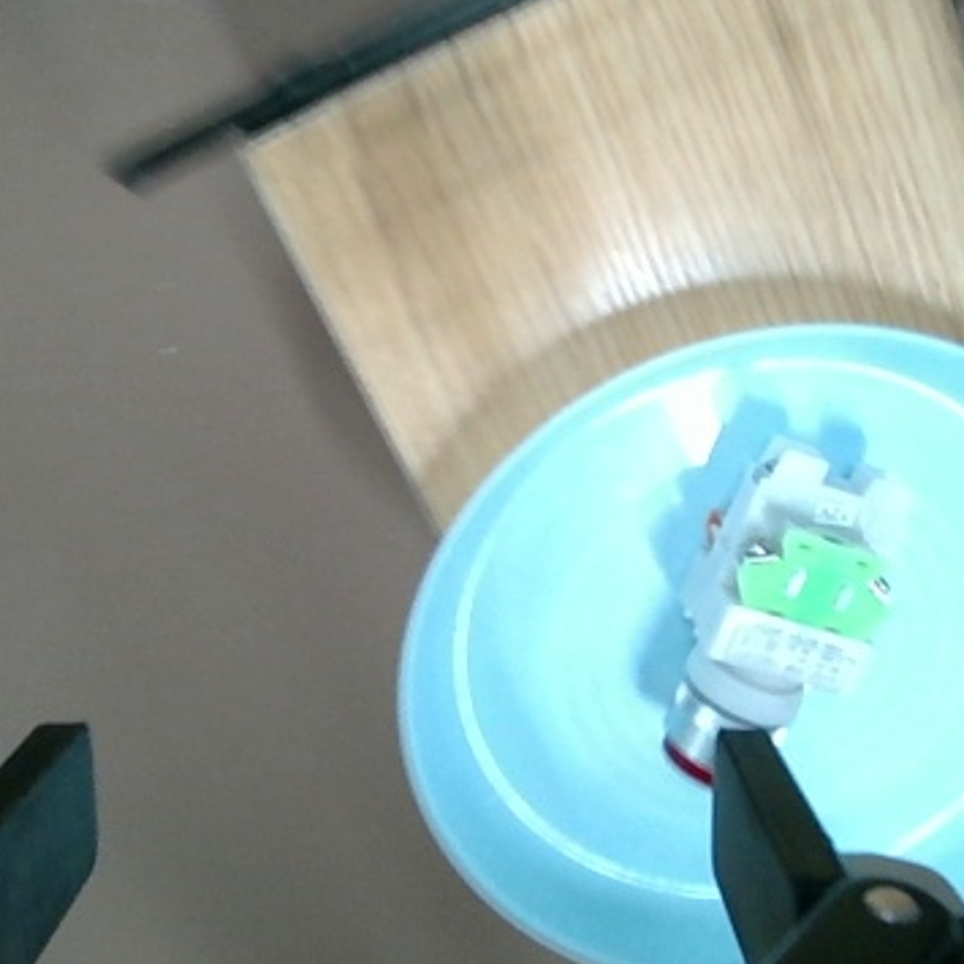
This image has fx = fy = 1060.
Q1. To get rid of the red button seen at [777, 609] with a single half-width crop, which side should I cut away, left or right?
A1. Right

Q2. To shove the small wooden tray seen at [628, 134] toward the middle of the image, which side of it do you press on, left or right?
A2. Right

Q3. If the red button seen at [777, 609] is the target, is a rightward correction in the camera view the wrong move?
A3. No

